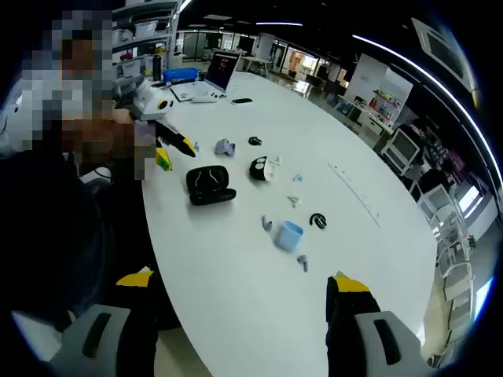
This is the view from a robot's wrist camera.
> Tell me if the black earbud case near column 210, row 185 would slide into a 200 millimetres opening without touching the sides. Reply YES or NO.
YES.
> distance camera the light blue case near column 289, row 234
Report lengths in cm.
29.5 centimetres.
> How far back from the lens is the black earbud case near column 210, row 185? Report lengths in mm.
346 millimetres.
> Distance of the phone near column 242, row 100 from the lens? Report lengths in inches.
28.1 inches.
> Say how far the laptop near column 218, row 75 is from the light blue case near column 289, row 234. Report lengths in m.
0.914 metres.
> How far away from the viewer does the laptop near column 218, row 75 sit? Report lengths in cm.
73.6 centimetres.
